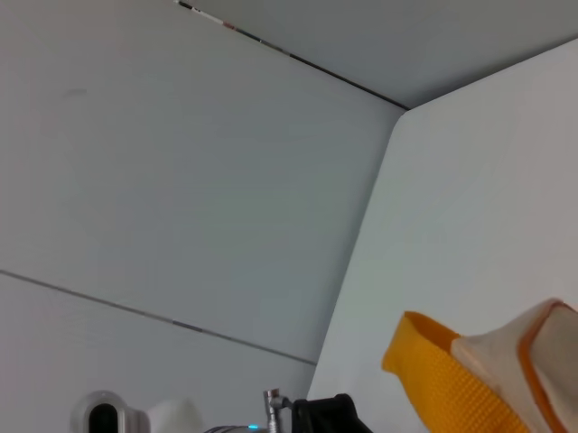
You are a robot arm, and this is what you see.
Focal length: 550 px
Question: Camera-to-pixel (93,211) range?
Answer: 72.0 cm

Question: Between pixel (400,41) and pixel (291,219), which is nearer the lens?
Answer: Pixel (400,41)

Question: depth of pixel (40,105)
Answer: 70.5 cm

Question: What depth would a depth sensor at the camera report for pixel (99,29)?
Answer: 73.0 cm

